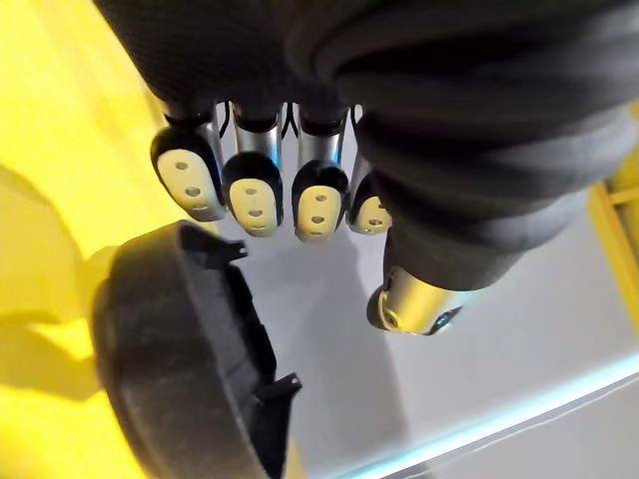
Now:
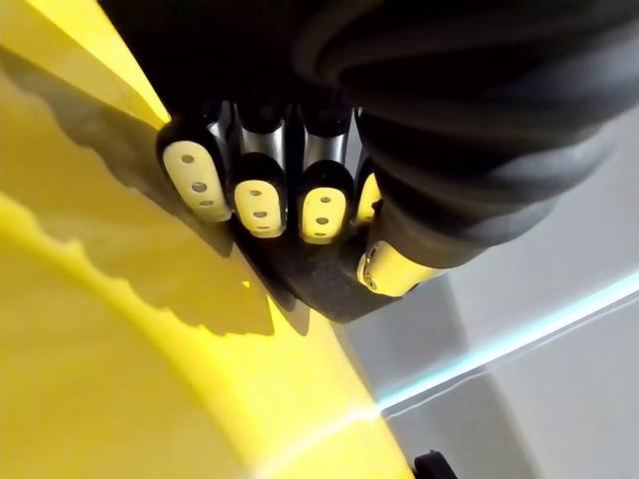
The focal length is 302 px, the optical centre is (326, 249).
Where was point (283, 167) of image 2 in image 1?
on the gripper
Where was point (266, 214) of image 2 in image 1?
on the gripper
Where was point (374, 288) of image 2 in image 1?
on the gripper
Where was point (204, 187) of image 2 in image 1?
on the gripper
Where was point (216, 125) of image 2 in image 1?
on the gripper
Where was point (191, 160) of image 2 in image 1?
on the gripper
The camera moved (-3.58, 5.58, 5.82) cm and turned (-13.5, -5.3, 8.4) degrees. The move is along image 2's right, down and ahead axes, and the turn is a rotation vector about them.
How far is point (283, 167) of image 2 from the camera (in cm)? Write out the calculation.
Match in image 1: it moves with the camera, so can't triangulate
Depth ≈ 9.8 cm
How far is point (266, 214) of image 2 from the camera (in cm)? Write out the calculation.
Match in image 1: it moves with the camera, so can't triangulate
Depth ≈ 10.0 cm
